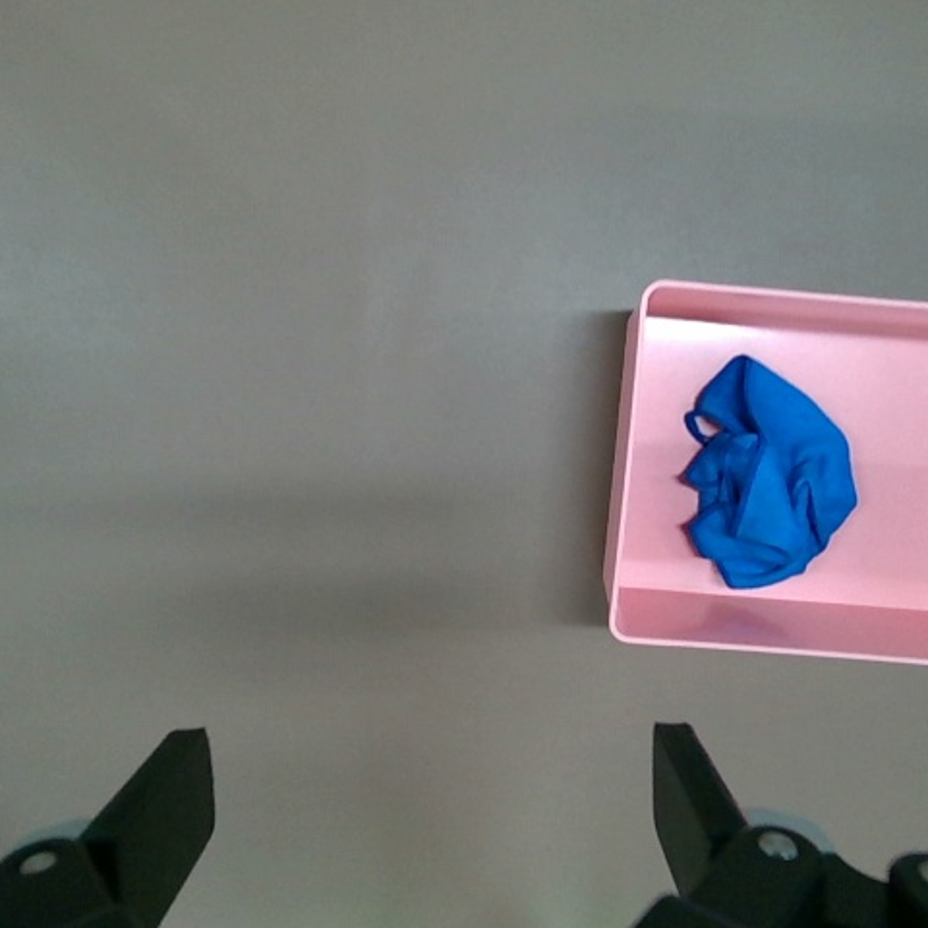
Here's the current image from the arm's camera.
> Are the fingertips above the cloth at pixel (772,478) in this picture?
No.
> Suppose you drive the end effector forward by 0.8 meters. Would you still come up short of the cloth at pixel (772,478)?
No.
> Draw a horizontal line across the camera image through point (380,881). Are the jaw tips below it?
No.
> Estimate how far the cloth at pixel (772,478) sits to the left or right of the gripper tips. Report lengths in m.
Right 0.227 meters.
